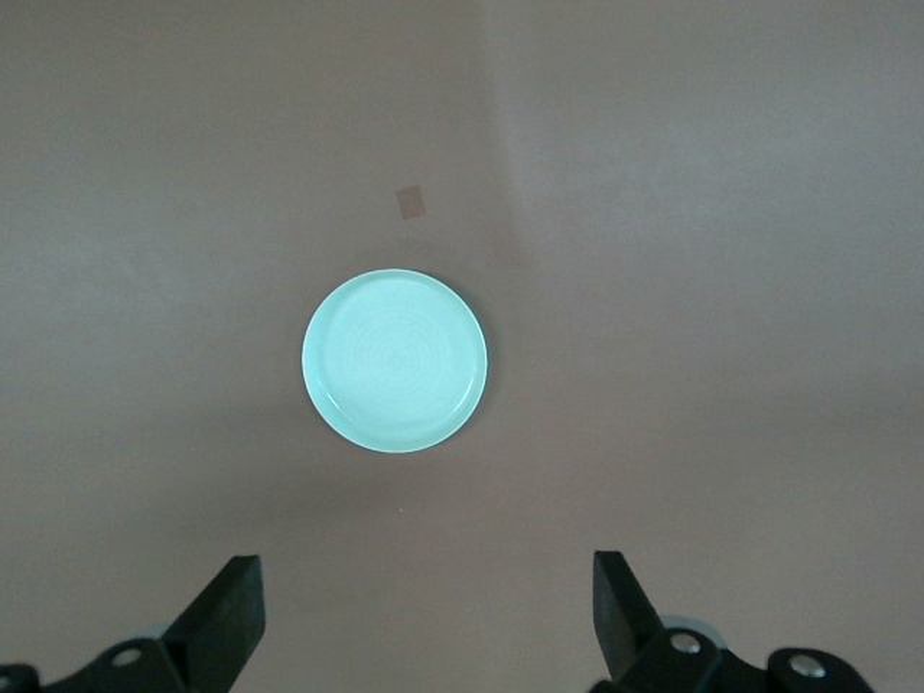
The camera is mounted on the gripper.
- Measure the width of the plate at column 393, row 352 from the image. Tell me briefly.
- I'd estimate 0.186 metres.
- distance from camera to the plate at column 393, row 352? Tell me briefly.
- The plate at column 393, row 352 sits about 0.570 metres away.
